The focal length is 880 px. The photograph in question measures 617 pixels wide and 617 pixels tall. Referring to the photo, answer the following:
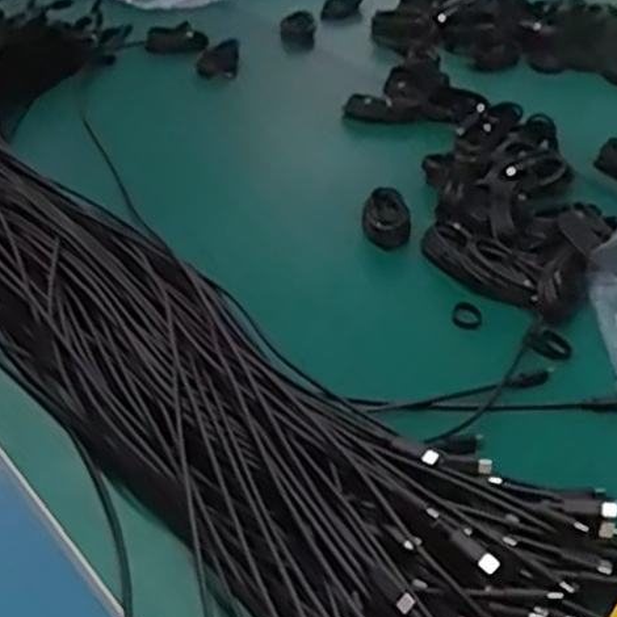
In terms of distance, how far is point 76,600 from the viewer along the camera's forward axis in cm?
138.8

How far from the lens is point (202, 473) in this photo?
0.48 m

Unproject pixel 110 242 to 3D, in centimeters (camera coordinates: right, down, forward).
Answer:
(-14.9, -4.9, 67.9)

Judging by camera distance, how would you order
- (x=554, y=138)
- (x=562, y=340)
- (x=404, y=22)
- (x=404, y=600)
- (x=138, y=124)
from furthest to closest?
(x=404, y=22) > (x=138, y=124) > (x=554, y=138) > (x=562, y=340) > (x=404, y=600)

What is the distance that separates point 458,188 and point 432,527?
0.40 meters

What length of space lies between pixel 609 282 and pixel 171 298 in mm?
336

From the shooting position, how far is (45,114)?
0.89 meters

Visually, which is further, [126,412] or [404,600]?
[126,412]

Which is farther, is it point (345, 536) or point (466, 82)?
point (466, 82)

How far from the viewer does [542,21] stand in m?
1.12

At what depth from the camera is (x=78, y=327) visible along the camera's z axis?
0.57m

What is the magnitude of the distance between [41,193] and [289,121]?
455mm

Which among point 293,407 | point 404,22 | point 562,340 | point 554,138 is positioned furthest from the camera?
point 404,22

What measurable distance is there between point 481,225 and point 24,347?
1.257 ft

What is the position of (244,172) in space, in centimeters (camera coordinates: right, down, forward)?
(-7.7, -16.4, 110.0)

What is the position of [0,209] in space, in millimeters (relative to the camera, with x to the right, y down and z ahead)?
(-227, -72, 668)

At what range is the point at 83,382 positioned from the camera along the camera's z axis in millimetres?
554

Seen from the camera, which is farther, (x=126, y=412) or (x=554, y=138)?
(x=554, y=138)

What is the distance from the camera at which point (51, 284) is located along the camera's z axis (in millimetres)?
599

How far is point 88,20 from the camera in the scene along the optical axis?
1.07m

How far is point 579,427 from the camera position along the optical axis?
0.58 meters

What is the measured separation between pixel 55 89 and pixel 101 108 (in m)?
0.05

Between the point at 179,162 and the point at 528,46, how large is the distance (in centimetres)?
44.3
